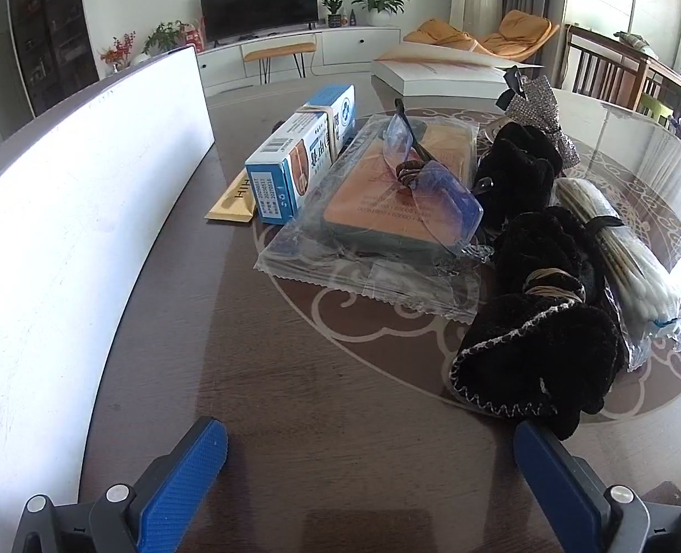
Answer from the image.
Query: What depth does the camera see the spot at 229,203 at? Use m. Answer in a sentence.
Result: The distance from the camera to the spot at 229,203 is 0.211 metres.
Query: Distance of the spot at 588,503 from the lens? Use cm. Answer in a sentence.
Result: The range from the camera to the spot at 588,503 is 5.0 centimetres.
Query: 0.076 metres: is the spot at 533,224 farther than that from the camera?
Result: Yes
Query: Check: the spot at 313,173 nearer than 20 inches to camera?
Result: Yes
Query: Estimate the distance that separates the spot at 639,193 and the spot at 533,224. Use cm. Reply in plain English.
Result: Straight-line distance, the spot at 639,193 to the spot at 533,224: 22.7 centimetres.
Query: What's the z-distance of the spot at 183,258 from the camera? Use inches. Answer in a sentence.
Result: Looking through the camera, the spot at 183,258 is about 7.2 inches away.
